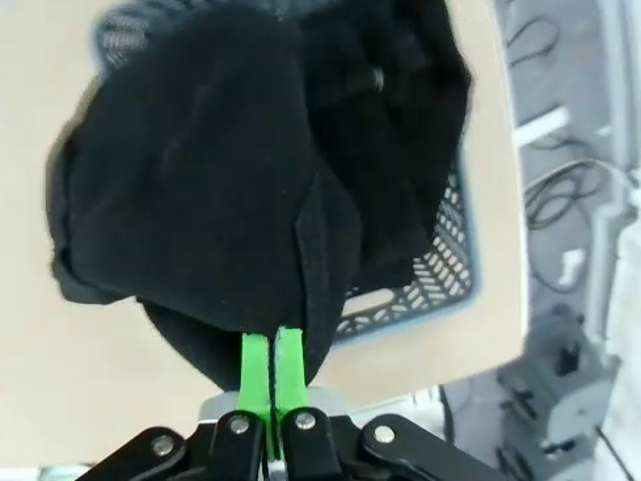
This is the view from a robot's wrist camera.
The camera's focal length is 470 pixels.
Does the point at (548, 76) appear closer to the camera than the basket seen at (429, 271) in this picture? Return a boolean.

False

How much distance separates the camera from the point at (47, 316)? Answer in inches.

Roughly 19.0 in.

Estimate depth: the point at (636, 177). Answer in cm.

Roughly 144.5 cm.

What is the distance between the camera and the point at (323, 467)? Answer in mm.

88 mm.

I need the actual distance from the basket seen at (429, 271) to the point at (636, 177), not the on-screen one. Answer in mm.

approx 1471 mm

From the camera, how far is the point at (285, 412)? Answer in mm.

111 mm.

